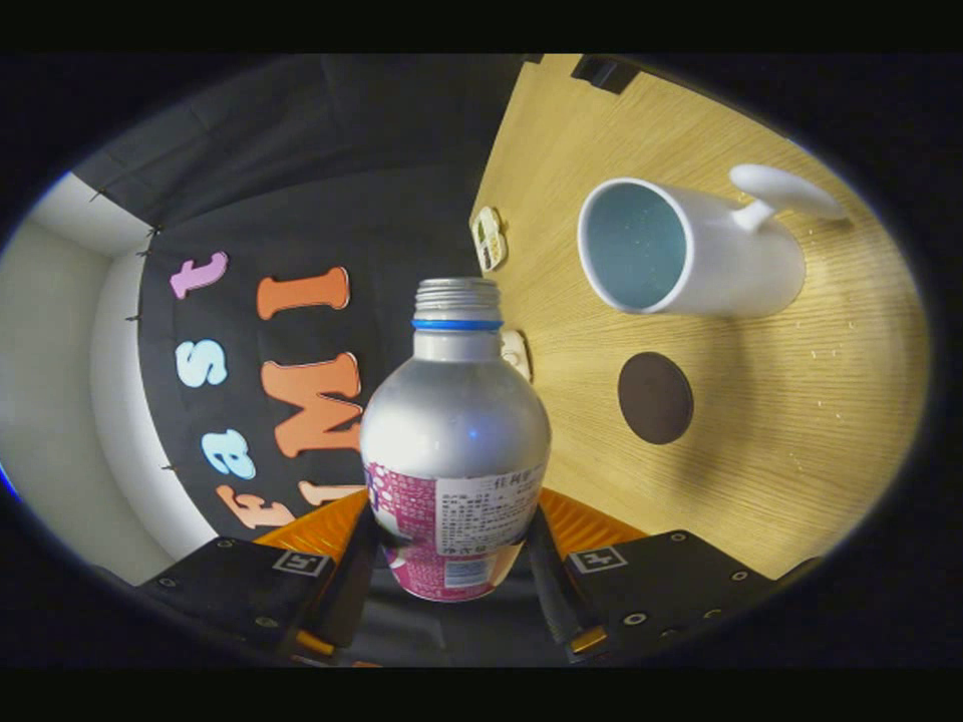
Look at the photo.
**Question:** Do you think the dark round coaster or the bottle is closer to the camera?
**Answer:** The bottle is nearer the lens.

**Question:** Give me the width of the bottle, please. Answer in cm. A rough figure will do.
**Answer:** roughly 6 centimetres

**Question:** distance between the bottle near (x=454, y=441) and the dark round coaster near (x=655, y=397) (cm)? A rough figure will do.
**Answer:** Best guess: 19 centimetres.

